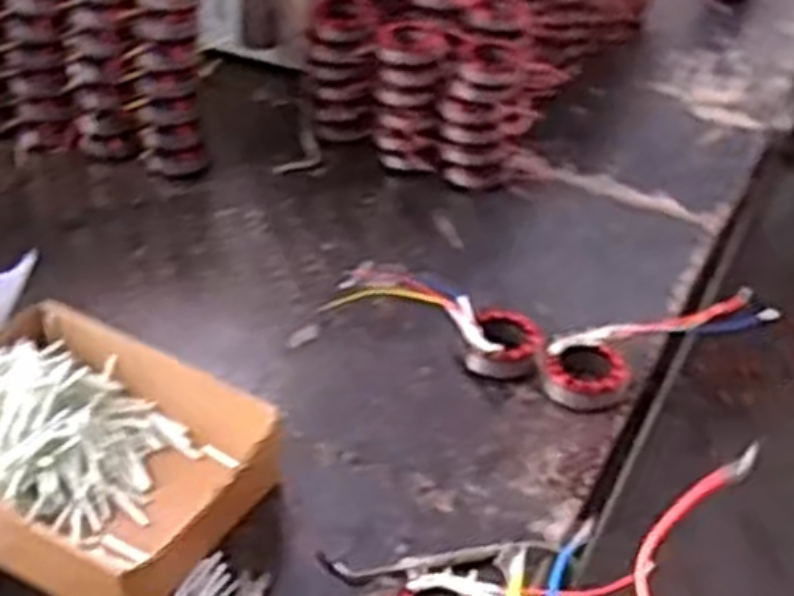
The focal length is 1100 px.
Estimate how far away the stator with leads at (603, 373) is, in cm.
121.4
